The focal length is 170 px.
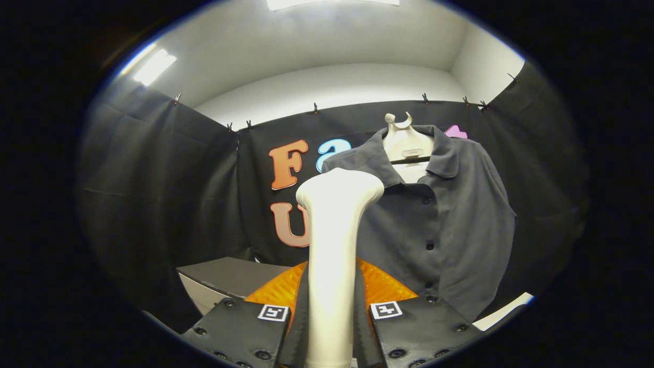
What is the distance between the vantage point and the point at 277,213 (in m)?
1.09

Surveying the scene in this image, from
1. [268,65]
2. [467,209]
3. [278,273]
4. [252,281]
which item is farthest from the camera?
[268,65]

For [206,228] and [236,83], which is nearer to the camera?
[206,228]

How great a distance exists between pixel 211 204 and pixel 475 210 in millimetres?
1252

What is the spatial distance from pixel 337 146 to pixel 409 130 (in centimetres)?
71.3

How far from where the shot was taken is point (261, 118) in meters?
1.36

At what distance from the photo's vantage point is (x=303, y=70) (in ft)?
4.98

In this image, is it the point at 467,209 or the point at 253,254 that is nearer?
the point at 467,209

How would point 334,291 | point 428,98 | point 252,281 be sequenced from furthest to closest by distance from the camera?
point 428,98 → point 252,281 → point 334,291

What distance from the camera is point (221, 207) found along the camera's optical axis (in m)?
1.01

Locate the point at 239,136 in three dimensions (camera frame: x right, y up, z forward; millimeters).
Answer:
(-761, 477, 1315)

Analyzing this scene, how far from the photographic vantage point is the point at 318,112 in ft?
3.83

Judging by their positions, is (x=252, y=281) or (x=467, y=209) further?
(x=252, y=281)

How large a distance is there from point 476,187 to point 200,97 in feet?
10.21

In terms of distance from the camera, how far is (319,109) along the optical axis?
3.948 feet

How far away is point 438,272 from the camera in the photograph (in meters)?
0.23

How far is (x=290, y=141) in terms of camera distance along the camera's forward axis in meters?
1.17

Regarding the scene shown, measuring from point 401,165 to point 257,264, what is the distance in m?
0.68

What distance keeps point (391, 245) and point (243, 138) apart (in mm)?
1432

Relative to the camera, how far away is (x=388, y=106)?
1032 millimetres

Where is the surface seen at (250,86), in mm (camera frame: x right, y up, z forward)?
(-926, 1366, 1627)

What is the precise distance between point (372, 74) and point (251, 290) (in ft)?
6.58

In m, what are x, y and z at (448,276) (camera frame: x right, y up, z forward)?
(0.237, -0.205, 0.225)
